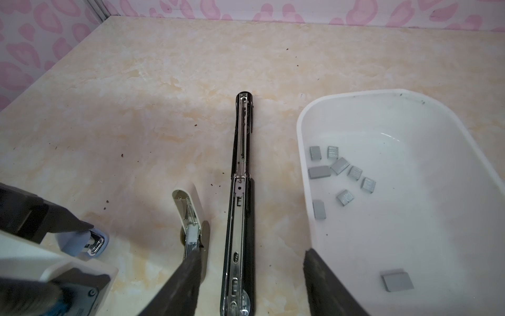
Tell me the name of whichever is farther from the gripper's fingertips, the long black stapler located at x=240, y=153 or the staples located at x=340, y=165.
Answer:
the staples
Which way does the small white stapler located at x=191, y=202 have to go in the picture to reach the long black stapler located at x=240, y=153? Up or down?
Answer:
up
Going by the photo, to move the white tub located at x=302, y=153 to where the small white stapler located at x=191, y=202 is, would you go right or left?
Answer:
left
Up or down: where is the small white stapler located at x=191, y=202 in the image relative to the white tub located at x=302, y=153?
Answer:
down
